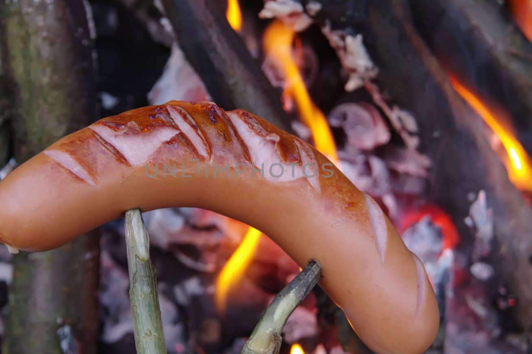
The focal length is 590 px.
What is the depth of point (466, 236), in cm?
22.2
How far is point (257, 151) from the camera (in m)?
0.163
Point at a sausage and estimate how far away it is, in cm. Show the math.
Position in the image: (229, 189)
Endpoints: (39, 153), (424, 271)
Apparent size = sqrt((424 - 39)**2 + (271 - 153)**2) = 403 px
Physical size ~ 11.0 cm
Distance from the camera = focal length * physical size / apparent size = 590 * 11.0 / 403 = 16.1 cm
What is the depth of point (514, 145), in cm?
21.6
